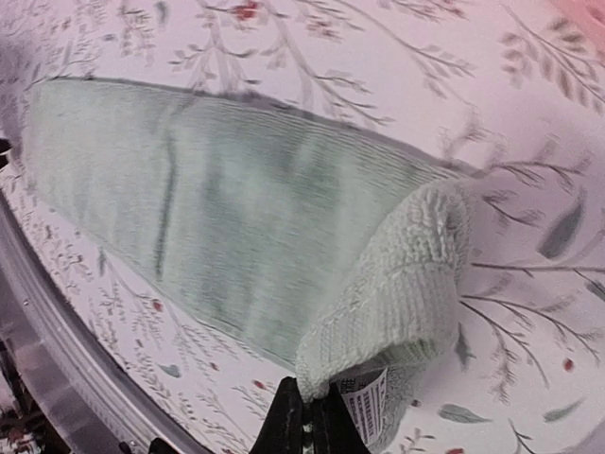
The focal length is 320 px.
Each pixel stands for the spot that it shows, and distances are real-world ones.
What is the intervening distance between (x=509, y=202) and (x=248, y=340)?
0.530ft

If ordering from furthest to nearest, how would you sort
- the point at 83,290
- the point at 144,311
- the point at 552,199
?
the point at 83,290 > the point at 144,311 > the point at 552,199

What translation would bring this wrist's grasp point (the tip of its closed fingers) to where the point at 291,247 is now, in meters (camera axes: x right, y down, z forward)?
(-0.008, -0.041, 0.068)

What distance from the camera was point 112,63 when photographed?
0.654ft

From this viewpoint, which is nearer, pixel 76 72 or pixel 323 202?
pixel 323 202

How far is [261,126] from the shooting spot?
15.6 cm

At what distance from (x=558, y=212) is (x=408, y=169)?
7.1cm

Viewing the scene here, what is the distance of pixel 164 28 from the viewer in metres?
0.174

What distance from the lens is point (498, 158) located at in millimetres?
117

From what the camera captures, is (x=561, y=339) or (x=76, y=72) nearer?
(x=561, y=339)

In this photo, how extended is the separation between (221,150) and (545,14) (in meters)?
0.176

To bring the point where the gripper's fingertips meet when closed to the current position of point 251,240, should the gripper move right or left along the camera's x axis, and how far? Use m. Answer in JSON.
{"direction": "left", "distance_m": 0.029}

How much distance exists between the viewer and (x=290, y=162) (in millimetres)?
152

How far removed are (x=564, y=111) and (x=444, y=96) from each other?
5.6 centimetres

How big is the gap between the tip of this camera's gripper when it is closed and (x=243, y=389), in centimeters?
12.8

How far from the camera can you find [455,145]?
0.407ft

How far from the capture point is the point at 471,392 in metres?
0.137

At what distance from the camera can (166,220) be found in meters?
0.195

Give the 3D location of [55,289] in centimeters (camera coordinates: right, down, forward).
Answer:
(-32.5, 8.5, 32.8)

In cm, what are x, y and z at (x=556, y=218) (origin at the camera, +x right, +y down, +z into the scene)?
(10.9, -0.2, 11.0)

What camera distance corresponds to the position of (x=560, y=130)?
4.07 inches

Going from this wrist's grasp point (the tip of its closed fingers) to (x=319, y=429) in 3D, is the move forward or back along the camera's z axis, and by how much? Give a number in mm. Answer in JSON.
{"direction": "back", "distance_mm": 25}

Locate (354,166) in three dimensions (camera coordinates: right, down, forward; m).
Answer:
(0.023, -0.026, 0.141)

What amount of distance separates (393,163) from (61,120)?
0.299 m

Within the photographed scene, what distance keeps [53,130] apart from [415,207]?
0.334 m

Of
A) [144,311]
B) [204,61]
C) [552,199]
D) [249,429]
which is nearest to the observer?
[552,199]

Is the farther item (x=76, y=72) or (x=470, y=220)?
(x=76, y=72)
